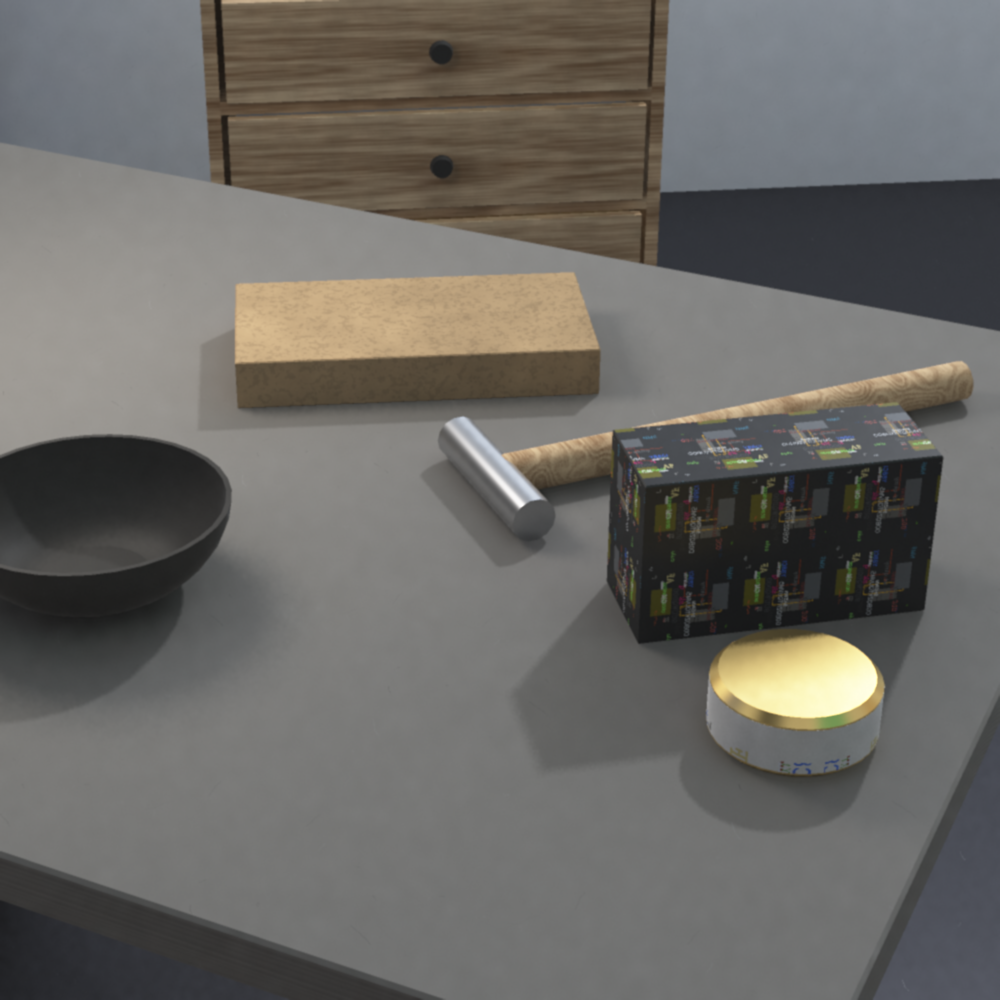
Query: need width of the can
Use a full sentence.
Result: The real-world width of the can is close to 83 mm.
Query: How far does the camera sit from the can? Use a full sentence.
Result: The can lies at roughly 1032 mm from the camera.
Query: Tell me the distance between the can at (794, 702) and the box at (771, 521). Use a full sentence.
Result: Taking depth into account, the can at (794, 702) and the box at (771, 521) are 121 mm apart.
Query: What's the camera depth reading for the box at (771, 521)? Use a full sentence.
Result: Looking through the camera, the box at (771, 521) is about 1118 mm away.
